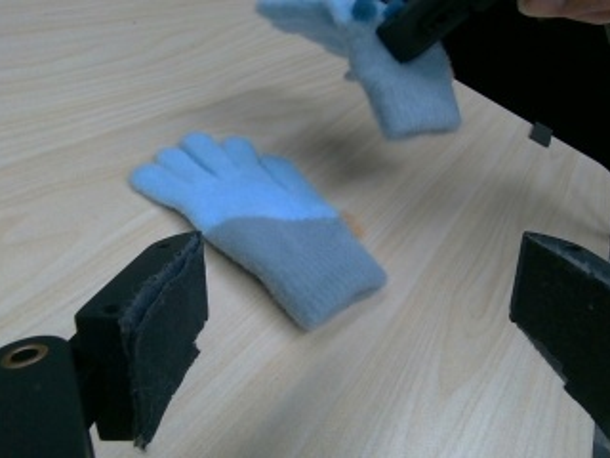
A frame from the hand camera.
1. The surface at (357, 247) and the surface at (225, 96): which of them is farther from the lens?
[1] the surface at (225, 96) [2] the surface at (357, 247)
[1]
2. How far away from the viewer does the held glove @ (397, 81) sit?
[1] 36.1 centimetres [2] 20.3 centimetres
[2]
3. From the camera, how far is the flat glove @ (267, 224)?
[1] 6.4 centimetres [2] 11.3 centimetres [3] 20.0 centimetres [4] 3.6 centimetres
[3]
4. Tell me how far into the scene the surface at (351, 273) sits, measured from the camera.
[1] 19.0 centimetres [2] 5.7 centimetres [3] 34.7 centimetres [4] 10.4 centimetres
[1]
